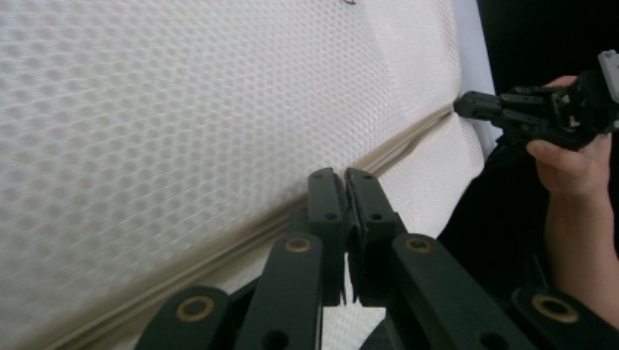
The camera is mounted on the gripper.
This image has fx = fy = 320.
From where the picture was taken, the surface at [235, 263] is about 0.104 meters away.
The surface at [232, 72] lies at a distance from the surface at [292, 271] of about 0.094 meters.
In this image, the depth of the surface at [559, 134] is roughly 0.305 meters.
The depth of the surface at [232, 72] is 0.128 meters.
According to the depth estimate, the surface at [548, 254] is 0.419 meters from the camera.
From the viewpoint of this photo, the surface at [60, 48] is 0.086 meters away.
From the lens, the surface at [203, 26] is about 0.119 meters away.
